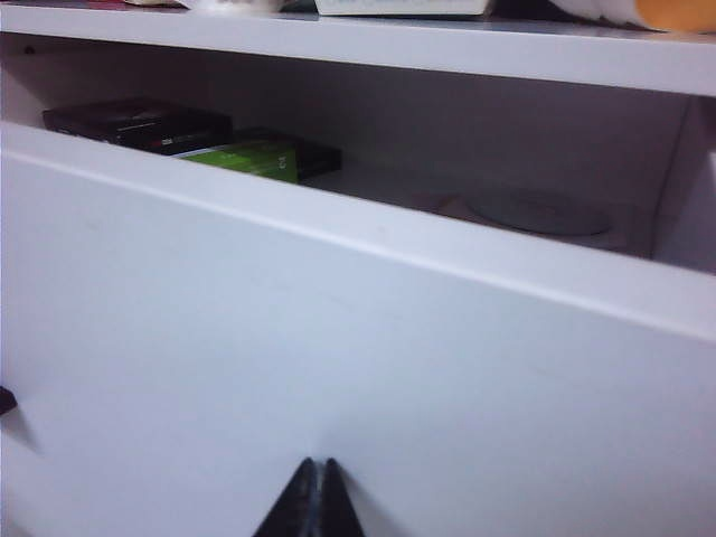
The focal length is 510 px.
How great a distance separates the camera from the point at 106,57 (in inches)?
20.10

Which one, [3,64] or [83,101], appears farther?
[83,101]

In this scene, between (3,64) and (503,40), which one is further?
(3,64)

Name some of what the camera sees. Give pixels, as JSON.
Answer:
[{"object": "flat round grey disc", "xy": [537, 209]}, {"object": "green box", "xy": [251, 157]}, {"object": "black box", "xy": [133, 121]}]

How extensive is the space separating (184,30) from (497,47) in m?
0.18

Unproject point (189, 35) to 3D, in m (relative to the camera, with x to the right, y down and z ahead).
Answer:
(-0.098, -0.130, 0.288)

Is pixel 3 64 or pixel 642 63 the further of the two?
pixel 3 64

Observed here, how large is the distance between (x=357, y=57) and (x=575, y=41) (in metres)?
0.10

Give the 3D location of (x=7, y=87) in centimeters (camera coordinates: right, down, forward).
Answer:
(-31.3, -15.7, 44.5)

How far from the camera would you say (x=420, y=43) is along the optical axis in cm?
23.0

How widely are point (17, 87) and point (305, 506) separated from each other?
0.52 meters

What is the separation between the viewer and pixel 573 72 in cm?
20.8

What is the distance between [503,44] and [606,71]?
4.2 centimetres

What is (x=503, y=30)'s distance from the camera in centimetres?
22.4

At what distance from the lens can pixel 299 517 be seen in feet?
0.26

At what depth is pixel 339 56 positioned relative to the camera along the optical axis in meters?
0.25

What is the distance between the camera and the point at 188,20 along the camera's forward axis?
0.28m

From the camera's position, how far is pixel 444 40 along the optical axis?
0.739 feet
